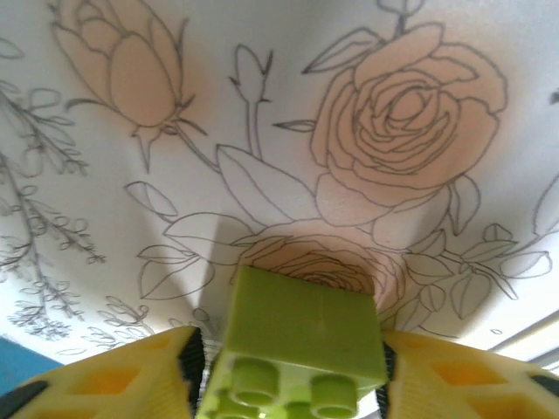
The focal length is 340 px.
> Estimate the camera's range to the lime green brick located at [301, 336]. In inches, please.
2.7 in
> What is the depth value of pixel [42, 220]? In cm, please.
6.9 cm
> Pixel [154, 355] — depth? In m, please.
0.072 m
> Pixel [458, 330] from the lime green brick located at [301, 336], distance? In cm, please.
4.4 cm
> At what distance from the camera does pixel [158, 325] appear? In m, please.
0.096 m
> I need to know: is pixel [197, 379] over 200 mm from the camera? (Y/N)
N
